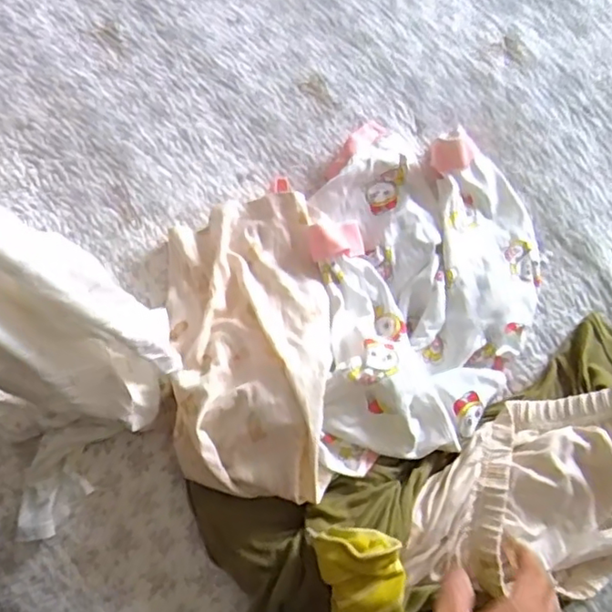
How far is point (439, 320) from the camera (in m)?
0.511
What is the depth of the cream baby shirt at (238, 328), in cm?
53.8
